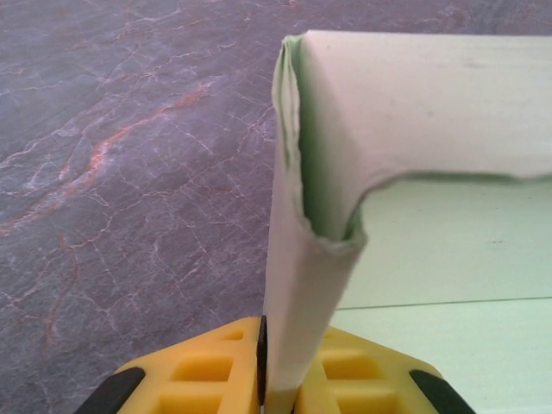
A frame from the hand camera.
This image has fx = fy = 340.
(1) In terms of distance to the camera, which is greater: the spot at pixel <37, 89> or the box @ <414, 112>?
Solution: The spot at pixel <37, 89> is the farther one.
(2) So how far away from us is the spot at pixel <185, 293> in this picture? A rough figure will do.
Solution: I'd estimate 131 mm.
(3) What's the range from the camera to the spot at pixel <210, 345>? A rough figure will do.
Solution: The depth is 72 mm.
(4) From the camera's point of view, is the spot at pixel <169, 323> or the spot at pixel <148, 84> farther away?
Solution: It's the spot at pixel <148, 84>.
(5) Give the 3D distance separating the spot at pixel <148, 84> and the box @ <414, 112>. A rough figure will do.
Solution: ~193 mm
(6) Tell me how far into the scene the spot at pixel <42, 98> sits, measured from the camera. A rough figure will do.
Solution: The spot at pixel <42, 98> sits about 194 mm away.
(7) Is the spot at pixel <105, 80> out past 500 mm from the camera?
Solution: No.
